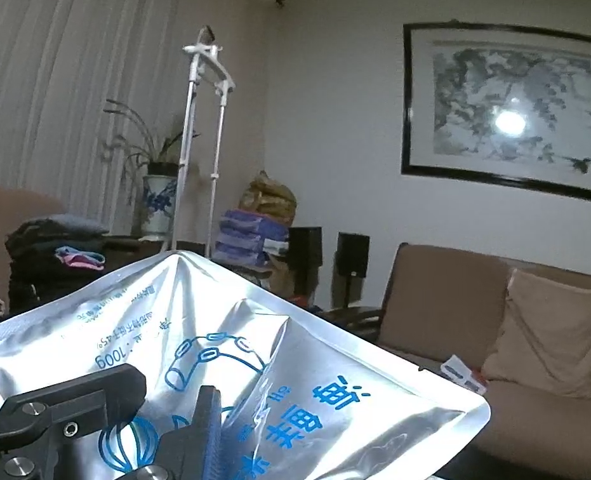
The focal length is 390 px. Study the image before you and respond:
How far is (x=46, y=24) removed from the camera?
1168 millimetres

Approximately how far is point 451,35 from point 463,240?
47.38 inches

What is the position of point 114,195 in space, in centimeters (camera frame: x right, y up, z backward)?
(-75.7, 20.8, -153.6)

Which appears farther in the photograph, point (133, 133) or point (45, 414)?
point (133, 133)

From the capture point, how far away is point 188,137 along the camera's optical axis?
4.322ft

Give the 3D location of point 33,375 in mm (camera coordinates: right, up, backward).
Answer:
(-87, -43, -103)

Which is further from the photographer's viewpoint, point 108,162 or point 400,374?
point 108,162

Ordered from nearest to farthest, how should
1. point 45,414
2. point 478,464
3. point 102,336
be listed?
point 45,414
point 102,336
point 478,464

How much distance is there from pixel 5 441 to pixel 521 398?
1516 millimetres

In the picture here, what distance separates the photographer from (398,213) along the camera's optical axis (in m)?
2.082

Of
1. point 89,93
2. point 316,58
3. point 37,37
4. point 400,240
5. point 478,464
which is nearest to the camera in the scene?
point 478,464

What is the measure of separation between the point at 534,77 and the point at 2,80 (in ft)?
8.105

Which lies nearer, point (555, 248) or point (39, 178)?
point (39, 178)

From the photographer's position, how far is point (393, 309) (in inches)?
72.25

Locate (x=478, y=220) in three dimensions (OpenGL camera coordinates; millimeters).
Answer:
(947, 131, -1869)

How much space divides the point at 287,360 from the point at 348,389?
0.079ft

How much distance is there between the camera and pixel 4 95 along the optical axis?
1.096 meters

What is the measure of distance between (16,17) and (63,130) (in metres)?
0.548

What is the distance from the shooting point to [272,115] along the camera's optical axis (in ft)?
8.214

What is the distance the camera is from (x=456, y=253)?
5.799 feet

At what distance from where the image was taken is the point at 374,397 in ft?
0.301

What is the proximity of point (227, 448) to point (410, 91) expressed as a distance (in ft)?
7.524

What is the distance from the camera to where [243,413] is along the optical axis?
0.103 metres
